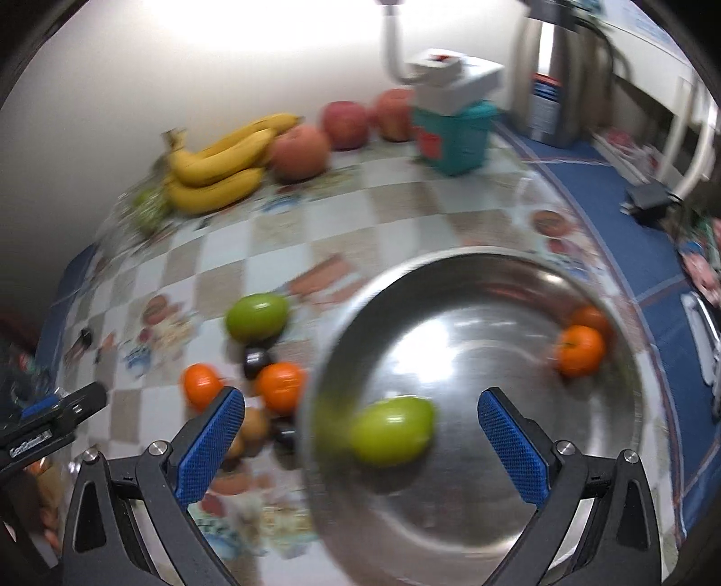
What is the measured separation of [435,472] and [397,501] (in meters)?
0.03

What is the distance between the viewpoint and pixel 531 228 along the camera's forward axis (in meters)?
0.23

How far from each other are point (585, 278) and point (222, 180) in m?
0.43

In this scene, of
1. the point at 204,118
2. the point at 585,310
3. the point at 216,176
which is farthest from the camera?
the point at 204,118

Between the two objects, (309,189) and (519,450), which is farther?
(309,189)

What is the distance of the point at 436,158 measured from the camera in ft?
0.89

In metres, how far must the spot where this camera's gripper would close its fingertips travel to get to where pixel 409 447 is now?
0.05

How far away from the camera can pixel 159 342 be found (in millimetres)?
238

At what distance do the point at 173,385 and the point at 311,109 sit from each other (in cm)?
41.6

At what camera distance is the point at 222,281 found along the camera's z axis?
25.6cm

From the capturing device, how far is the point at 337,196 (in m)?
0.28

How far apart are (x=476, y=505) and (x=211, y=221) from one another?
40.3 centimetres

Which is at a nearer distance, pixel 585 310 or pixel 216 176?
pixel 585 310

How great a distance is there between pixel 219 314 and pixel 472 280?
0.731ft

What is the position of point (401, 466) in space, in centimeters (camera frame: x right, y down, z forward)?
(2.7, 10.0, 15.6)

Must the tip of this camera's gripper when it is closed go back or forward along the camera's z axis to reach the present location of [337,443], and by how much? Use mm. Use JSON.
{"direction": "forward", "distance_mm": 28}

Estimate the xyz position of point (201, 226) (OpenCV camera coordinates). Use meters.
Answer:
(-0.208, -0.111, 0.311)

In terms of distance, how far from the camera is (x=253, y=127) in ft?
0.98

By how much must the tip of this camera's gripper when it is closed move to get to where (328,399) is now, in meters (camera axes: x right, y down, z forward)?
(-0.020, 0.019, 0.035)

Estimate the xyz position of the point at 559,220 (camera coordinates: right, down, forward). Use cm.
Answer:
(21.1, -9.4, 22.4)

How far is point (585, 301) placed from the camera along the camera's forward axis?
0.15 meters

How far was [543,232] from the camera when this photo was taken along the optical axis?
220 millimetres

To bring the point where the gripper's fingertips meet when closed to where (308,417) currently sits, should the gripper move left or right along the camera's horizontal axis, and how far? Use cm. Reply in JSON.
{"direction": "left", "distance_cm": 3.1}

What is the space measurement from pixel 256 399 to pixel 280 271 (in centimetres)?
11.7

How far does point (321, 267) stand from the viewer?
0.24 m

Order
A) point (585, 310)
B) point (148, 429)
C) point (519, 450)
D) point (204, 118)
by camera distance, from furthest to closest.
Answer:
1. point (204, 118)
2. point (148, 429)
3. point (585, 310)
4. point (519, 450)
